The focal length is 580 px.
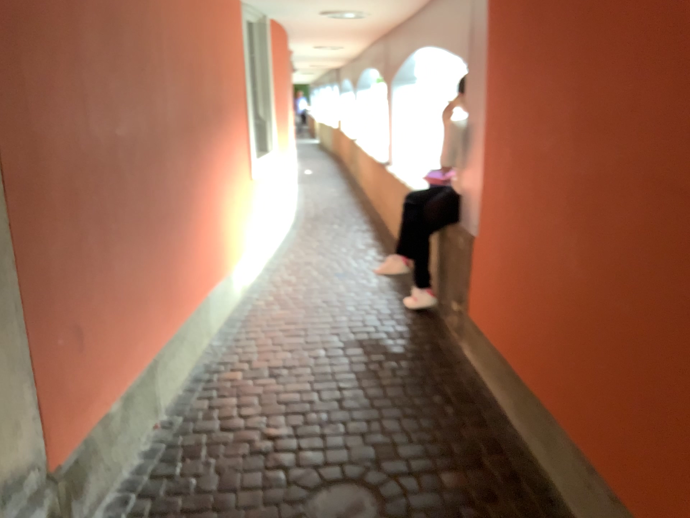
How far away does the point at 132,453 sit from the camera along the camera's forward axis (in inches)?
86.5

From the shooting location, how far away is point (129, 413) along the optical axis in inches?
86.1

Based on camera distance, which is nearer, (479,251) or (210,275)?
(479,251)

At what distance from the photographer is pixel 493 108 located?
277cm

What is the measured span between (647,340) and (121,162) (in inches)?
70.6

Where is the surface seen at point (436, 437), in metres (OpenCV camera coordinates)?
(0.40, 0.73, 2.39)

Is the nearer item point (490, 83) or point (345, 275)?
point (490, 83)

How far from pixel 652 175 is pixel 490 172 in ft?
4.48

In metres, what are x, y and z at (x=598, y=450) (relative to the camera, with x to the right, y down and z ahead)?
(0.81, 0.60, 1.81)

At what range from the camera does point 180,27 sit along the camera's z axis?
8.79 feet

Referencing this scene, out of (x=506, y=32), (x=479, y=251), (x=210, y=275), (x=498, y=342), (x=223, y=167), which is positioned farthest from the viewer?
(x=223, y=167)

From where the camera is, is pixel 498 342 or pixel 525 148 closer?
pixel 525 148

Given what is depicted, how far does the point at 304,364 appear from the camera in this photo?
308 centimetres

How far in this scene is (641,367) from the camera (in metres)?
1.57

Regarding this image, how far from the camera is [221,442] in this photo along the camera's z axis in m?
2.39

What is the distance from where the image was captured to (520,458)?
88.3 inches

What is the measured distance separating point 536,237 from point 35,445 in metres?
1.83

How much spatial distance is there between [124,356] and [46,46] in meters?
1.09

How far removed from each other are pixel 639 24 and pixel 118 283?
5.98ft

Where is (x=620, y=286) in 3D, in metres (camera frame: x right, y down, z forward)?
(0.80, 0.08, 1.66)

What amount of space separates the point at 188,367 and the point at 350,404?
0.81 m

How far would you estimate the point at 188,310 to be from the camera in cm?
288

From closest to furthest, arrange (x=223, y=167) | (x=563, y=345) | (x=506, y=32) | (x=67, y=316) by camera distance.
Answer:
1. (x=67, y=316)
2. (x=563, y=345)
3. (x=506, y=32)
4. (x=223, y=167)
